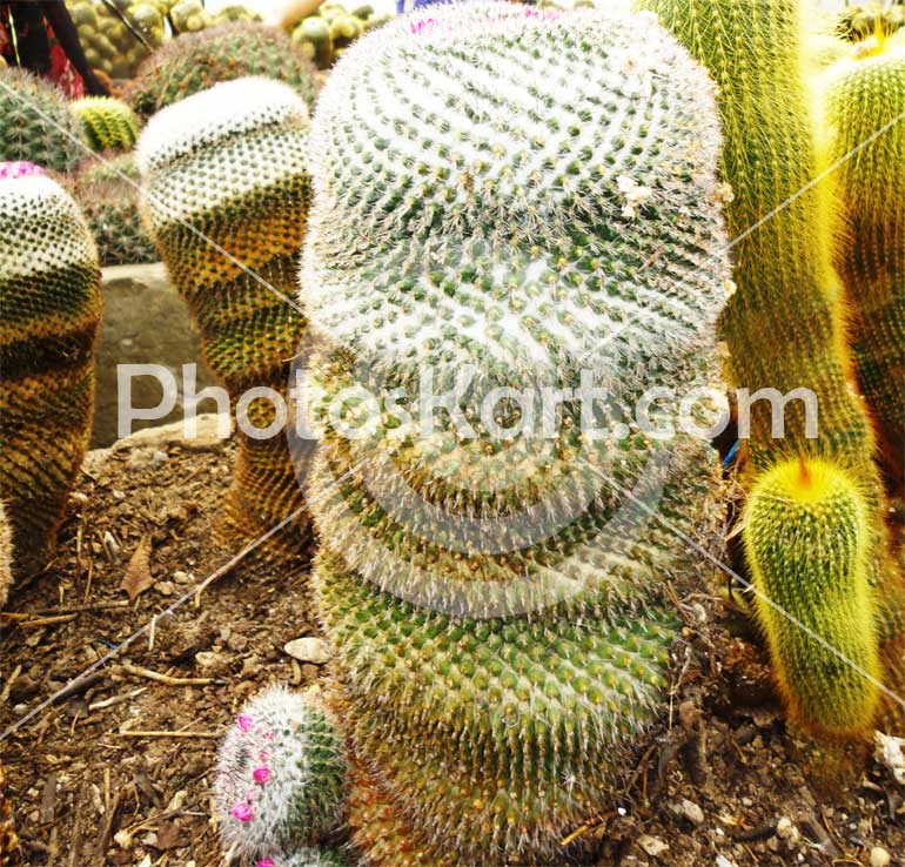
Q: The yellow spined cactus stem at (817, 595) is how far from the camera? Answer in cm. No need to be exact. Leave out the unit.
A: 62
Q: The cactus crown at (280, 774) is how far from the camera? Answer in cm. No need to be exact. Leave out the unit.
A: 57
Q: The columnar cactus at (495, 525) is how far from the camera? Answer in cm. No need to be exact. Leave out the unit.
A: 50
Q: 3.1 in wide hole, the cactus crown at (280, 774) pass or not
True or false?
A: True
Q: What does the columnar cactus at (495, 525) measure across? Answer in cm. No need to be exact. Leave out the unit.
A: 15
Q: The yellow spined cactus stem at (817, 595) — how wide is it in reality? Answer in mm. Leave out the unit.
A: 57
